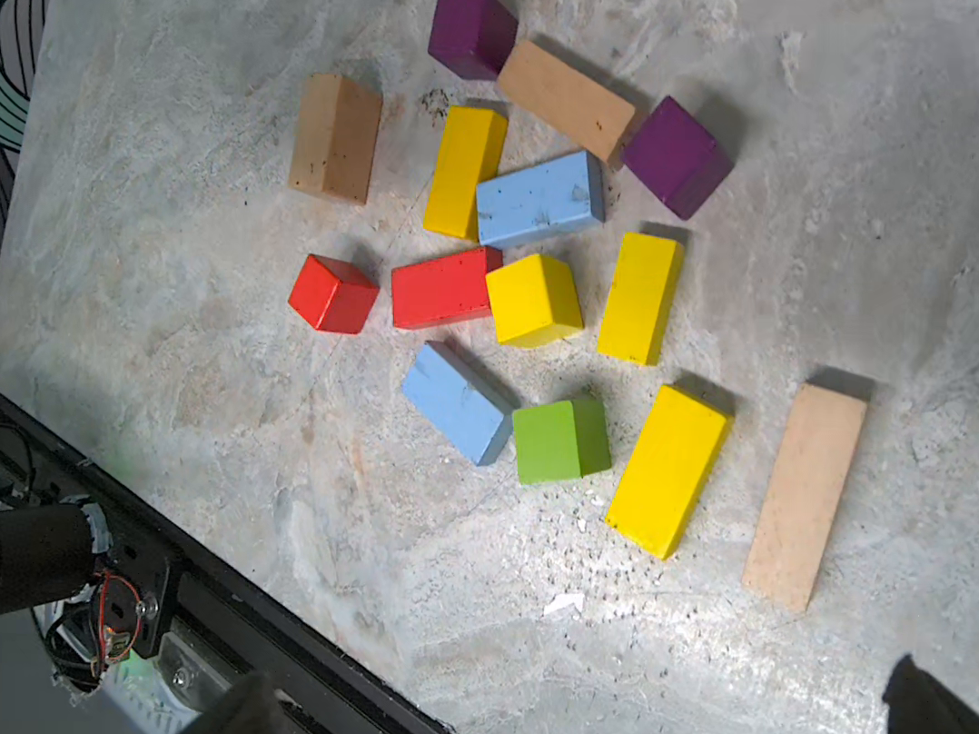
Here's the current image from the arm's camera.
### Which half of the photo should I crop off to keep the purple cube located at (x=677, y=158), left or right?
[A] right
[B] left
[B]

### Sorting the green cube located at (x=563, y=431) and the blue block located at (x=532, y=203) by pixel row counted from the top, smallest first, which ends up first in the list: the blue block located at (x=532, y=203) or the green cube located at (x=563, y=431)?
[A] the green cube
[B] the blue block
[B]

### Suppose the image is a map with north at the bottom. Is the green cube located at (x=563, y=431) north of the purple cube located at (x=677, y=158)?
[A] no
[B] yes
[B]

